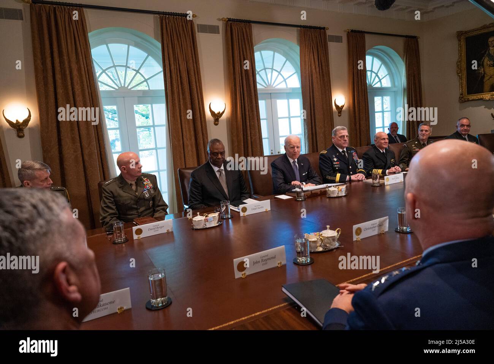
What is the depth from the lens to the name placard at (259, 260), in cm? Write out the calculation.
Edge pixels: (233, 269), (285, 255)
Actual size across the line of sight: about 23.3 cm
Size in pixels = sqrt((285 - 233)^2 + (269 - 255)^2) = 54 px
Focal length: about 340 px
Depth = focal length * actual size / size in pixels = 340 * 23.3 / 54 = 146.7 cm
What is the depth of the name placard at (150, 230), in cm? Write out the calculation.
Edge pixels: (132, 233), (172, 224)
Actual size across the line of sight: about 26.3 cm
Size in pixels = sqrt((172 - 132)^2 + (233 - 224)^2) = 41 px
Depth = focal length * actual size / size in pixels = 340 * 26.3 / 41 = 218.1 cm
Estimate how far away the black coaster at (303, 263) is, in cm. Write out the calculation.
Edge pixels: (292, 261), (313, 261)
Actual size across the line of sight: about 9.5 cm
Size in pixels = 313 - 292 = 21 px
Depth = focal length * actual size / size in pixels = 340 * 9.5 / 21 = 153.8 cm
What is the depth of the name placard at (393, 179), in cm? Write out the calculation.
Edge pixels: (384, 181), (403, 177)
Actual size across the line of sight: about 20.0 cm
Size in pixels = sqrt((403 - 384)^2 + (181 - 177)^2) = 19 px
Depth = focal length * actual size / size in pixels = 340 * 20.0 / 19 = 357.9 cm
